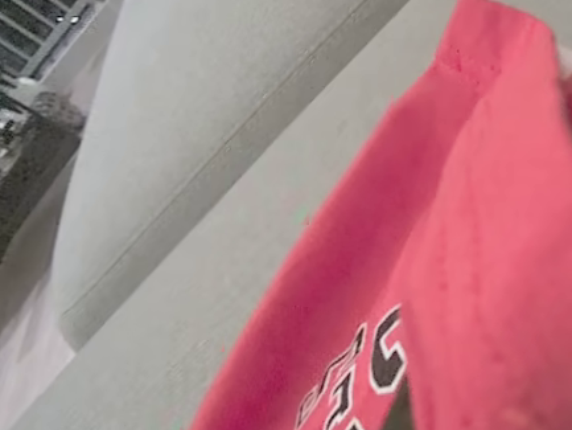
### what depth is the spot at pixel x=142, y=326 at
1. 71.4 cm
2. 17.2 cm
3. 8.4 cm
4. 35.0 cm
4. 35.0 cm

### Would you say the spot at pixel x=12, y=396 is behind the spot at pixel x=345, y=44, depth-wise, from the camera's view?
1. No
2. Yes
2. Yes

### Range to the spot at pixel x=200, y=193?
1. 54.3 cm
2. 29.7 cm
3. 16.3 cm
4. 8.9 cm
1. 54.3 cm

### What's the distance to the spot at pixel x=196, y=356 from the camera position?
1. 13.2 cm
2. 27.8 cm
2. 27.8 cm

### Distance from camera: which is greater, the spot at pixel x=336, y=146 or the spot at pixel x=20, y=159?
1. the spot at pixel x=336, y=146
2. the spot at pixel x=20, y=159
2. the spot at pixel x=20, y=159

### Could you work out the distance between the spot at pixel x=142, y=326 and the spot at pixel x=20, y=159?
1. 745.7 cm
2. 249.8 cm
3. 431.6 cm
2. 249.8 cm

